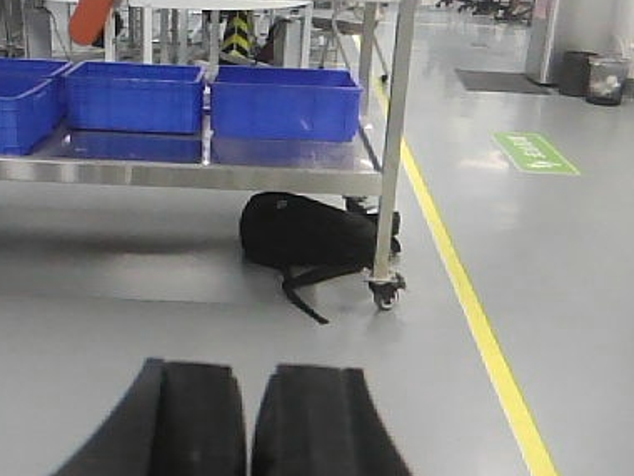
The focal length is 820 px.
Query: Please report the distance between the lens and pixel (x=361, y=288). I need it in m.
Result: 2.48 m.
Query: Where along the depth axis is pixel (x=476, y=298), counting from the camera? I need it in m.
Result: 2.50 m.
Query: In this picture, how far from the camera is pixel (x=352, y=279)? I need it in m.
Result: 2.53 m.
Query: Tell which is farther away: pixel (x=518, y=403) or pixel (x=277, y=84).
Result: Pixel (x=277, y=84).
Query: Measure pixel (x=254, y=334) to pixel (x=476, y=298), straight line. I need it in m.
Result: 0.73 m.
